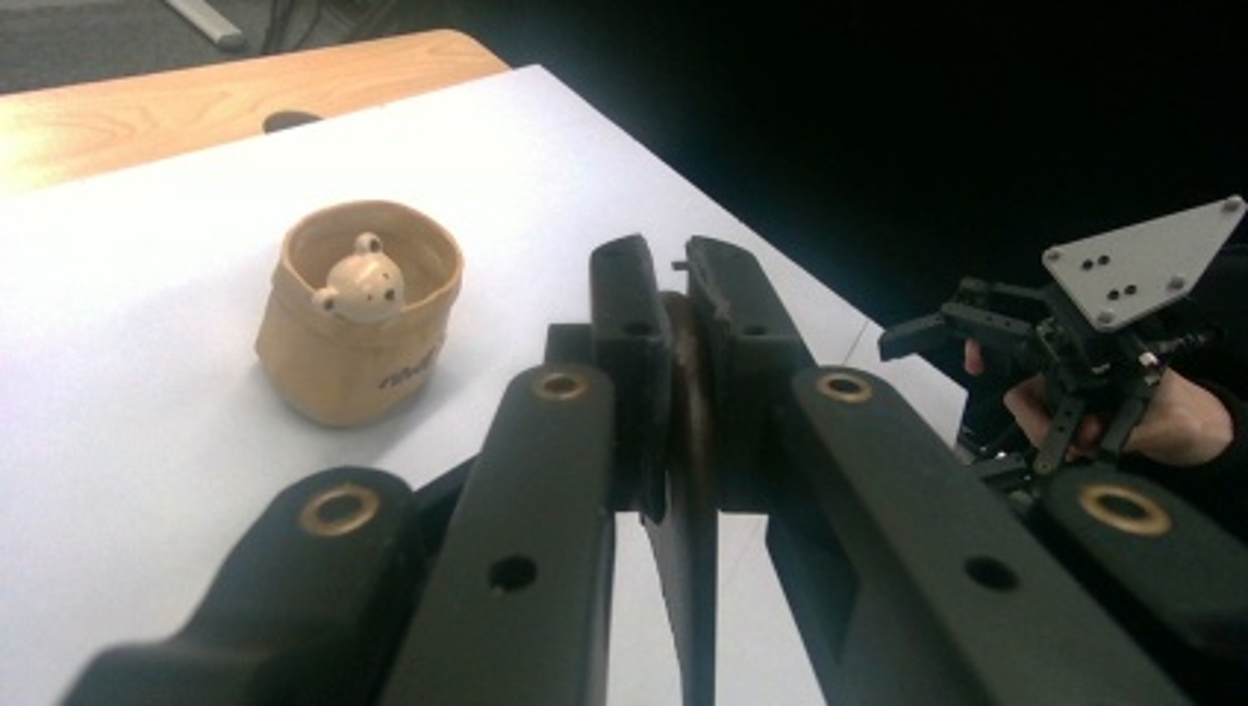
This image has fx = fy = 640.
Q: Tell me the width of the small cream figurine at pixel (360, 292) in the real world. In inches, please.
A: 1.1
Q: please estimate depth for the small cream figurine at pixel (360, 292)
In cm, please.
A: 23.7
